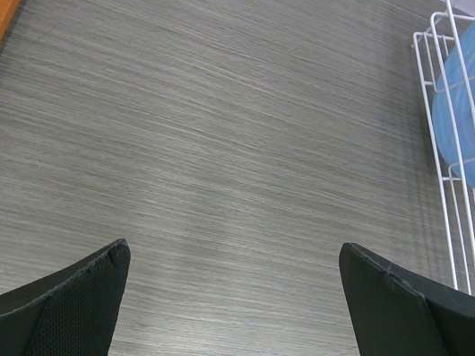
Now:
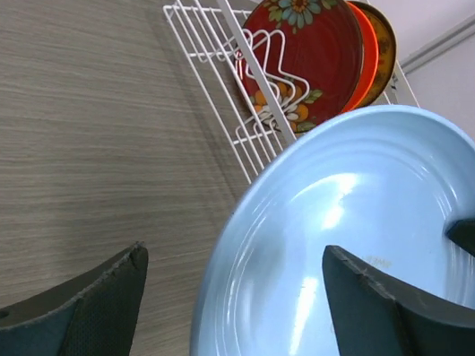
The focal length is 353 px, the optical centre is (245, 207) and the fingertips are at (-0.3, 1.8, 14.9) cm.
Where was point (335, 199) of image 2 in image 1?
out of view
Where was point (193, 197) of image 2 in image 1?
[381, 222]
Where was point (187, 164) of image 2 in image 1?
[386, 189]
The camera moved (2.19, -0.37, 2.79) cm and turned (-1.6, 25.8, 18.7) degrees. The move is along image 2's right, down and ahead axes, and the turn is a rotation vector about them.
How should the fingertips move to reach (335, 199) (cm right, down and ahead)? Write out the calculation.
Same point in image 1: out of view, so can't triangulate
Estimated depth: about 18.0 cm
Right of the camera = (x - centre x) * depth / focal length = (335 - 245) * 18.0 / 353 = 4.6 cm
Down from the camera = (y - centre y) * depth / focal length = (199 - 207) * 18.0 / 353 = -0.4 cm
From the fingertips = (right, down, depth) - fingertips = (4.6, -0.4, 18.0) - (-0.3, 1.8, 14.9) = (4.9, -2.2, 3.1) cm
Between the fingers? no
